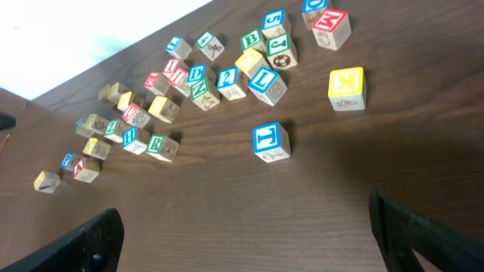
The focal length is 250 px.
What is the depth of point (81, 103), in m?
0.619
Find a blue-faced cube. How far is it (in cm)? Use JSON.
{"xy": [271, 144], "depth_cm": 24.6}
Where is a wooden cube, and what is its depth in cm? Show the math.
Position in the image: (346, 91)
Opposite edges: (346, 69), (348, 109)
Apparent size = √((348 − 346)² + (109 − 69)²) = 40 px
True size ≈ 4.0 cm
Depth = focal length × true size ÷ apparent size = 250 × 4.0 ÷ 40 = 25.0 cm
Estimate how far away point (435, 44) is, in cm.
23.4
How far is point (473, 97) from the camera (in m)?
0.200
